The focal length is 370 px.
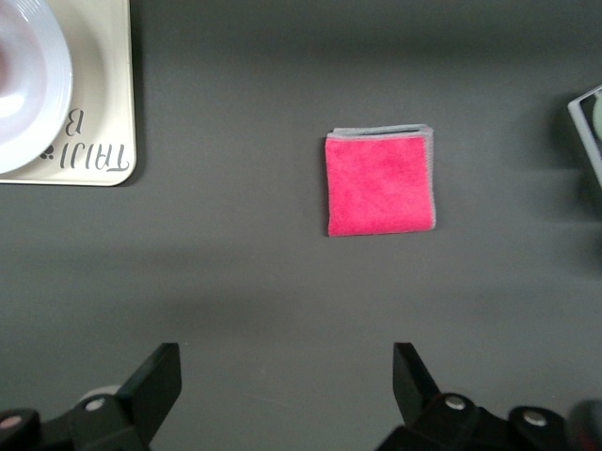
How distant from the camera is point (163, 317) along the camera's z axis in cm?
45.0

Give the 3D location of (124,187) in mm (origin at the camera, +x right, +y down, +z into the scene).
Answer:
(-211, -46, 425)

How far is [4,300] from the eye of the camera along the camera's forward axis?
0.45 metres

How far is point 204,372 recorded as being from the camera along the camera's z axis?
0.46 meters

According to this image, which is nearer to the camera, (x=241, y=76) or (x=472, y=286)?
(x=241, y=76)

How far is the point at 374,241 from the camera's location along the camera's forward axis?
437 millimetres

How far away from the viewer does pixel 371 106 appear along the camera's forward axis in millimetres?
412

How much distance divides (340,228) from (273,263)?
0.09m

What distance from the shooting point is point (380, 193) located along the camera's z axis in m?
0.41

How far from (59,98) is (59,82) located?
0.056 feet

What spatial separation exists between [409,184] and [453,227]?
0.268 feet

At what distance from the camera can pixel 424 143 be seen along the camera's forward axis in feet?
1.32

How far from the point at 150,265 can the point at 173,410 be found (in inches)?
7.67

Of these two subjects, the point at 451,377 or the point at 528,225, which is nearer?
the point at 528,225

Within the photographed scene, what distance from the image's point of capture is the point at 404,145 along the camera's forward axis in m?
0.40

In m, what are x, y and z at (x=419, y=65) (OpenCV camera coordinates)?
(0.128, -0.181, 0.405)

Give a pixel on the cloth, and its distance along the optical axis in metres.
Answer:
[381,183], 0.409 metres

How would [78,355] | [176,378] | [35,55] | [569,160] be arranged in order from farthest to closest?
[78,355] > [569,160] > [35,55] > [176,378]
